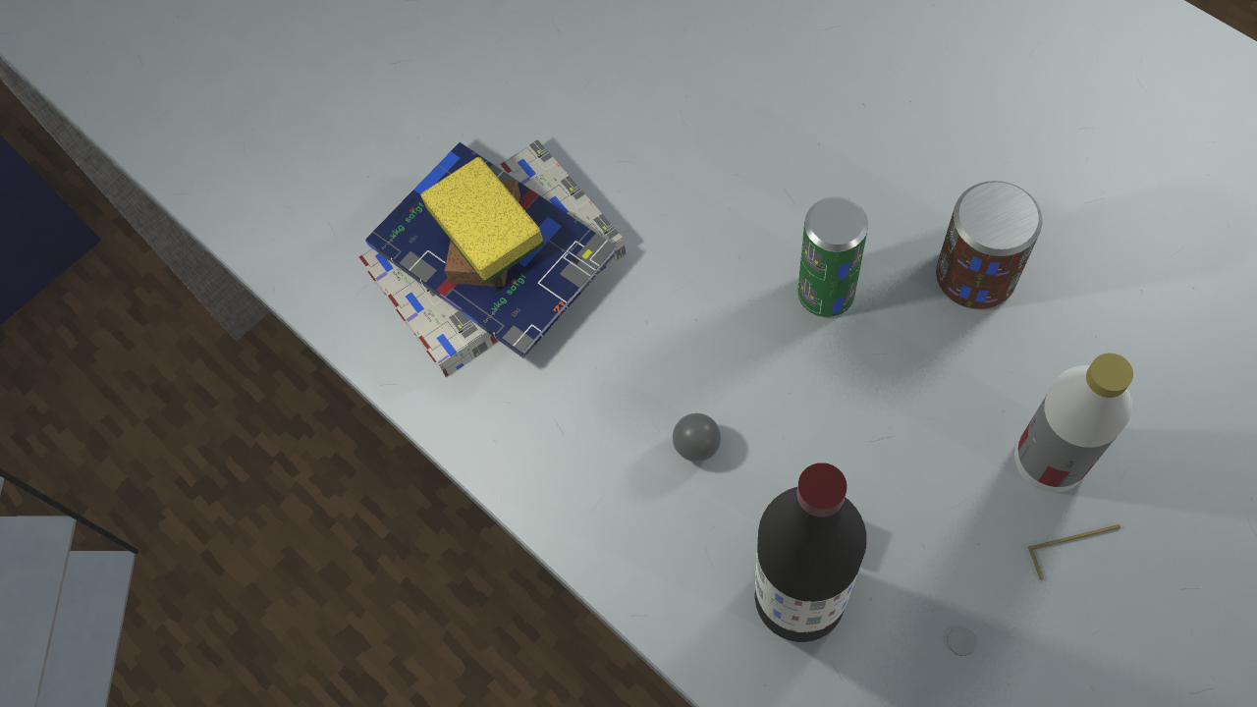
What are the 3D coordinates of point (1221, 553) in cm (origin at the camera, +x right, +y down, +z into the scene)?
(49.3, 16.6, 101.1)

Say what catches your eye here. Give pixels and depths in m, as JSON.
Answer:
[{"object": "bottle", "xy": [1075, 423], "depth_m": 0.921}, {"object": "hex key", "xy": [1065, 540], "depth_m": 1.023}]

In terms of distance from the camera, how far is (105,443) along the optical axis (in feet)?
6.911

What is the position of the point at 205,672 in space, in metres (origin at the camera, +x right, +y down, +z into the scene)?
(-0.671, 0.506, 1.927)

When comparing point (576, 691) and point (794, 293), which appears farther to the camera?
point (576, 691)

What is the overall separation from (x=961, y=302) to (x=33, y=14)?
105.9cm

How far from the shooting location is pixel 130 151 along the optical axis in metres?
1.273

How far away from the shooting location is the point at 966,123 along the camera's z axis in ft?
3.948

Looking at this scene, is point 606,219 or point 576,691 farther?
point 576,691

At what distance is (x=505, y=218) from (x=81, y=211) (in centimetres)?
154.6

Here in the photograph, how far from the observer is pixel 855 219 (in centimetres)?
101.6

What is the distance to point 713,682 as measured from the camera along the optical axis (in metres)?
1.001

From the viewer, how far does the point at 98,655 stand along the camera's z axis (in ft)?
6.385

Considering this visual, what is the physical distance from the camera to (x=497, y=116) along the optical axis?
1.253 metres

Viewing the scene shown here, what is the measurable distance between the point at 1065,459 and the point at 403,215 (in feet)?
2.081

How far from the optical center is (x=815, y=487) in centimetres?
75.1

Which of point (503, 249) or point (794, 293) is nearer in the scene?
point (503, 249)

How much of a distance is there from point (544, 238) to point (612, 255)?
0.066 m
